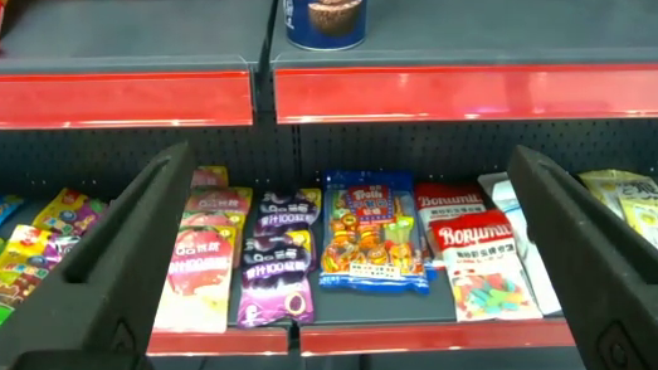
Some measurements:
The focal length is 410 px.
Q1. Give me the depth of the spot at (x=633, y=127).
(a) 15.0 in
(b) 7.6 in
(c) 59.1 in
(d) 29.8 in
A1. (d)

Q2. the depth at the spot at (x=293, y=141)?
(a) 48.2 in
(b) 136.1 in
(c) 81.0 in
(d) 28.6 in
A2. (d)

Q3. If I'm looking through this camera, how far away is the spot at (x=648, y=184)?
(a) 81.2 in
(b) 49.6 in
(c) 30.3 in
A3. (c)

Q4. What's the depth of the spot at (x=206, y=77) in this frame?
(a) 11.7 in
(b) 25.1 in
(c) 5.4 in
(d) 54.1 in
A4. (a)

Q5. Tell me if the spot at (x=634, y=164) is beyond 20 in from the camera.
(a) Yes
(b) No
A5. (a)

